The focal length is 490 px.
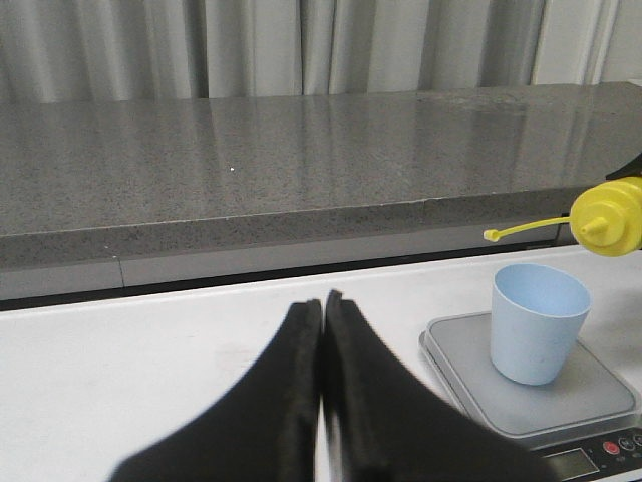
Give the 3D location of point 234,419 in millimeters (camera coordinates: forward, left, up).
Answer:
(69, 12, -28)

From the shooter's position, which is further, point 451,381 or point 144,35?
point 144,35

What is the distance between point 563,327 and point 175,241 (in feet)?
1.34

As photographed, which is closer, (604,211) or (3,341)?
(604,211)

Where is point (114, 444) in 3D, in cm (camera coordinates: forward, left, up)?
(41.2, 17.2, -18.7)

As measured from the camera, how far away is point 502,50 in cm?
124.5

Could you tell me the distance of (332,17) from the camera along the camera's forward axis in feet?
3.63

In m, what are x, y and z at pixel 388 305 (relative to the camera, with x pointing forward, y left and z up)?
(0.581, -0.079, -0.103)

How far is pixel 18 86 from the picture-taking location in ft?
3.46

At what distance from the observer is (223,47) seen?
109.4cm

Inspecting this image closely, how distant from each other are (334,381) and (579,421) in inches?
14.67

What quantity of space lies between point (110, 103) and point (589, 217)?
0.97 m

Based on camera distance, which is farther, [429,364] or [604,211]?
[429,364]

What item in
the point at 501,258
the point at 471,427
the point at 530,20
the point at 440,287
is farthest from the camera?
the point at 530,20

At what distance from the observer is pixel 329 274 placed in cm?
64.0

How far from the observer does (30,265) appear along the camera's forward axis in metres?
0.55

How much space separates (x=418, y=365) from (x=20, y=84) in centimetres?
101.9

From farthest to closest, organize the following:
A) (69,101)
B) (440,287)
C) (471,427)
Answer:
(69,101) > (440,287) > (471,427)

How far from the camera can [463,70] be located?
1247 mm

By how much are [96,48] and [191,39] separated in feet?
0.65

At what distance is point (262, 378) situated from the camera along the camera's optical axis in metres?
0.08

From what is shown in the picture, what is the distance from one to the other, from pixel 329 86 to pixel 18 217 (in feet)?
2.56

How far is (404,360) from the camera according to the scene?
49.9cm
